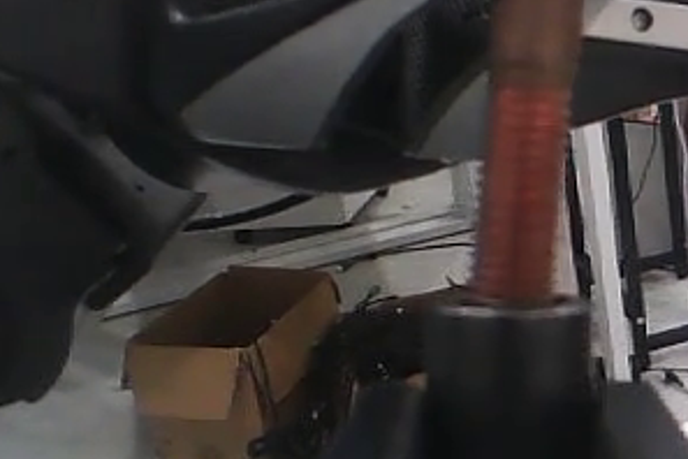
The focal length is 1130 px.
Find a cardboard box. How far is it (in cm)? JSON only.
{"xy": [216, 369], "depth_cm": 205.5}
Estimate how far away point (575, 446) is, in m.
0.11
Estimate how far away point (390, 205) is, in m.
3.33
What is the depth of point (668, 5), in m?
0.21
